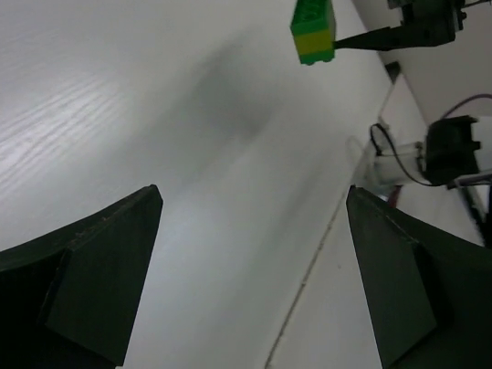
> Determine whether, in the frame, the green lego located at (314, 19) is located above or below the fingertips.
In the frame, the green lego located at (314, 19) is above the fingertips.
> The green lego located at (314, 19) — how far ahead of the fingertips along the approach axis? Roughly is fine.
8 inches along the approach axis.
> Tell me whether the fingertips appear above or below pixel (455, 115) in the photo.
The fingertips appear below pixel (455, 115) in the photo.
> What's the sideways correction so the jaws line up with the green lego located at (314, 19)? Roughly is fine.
About 2 inches right, I think.
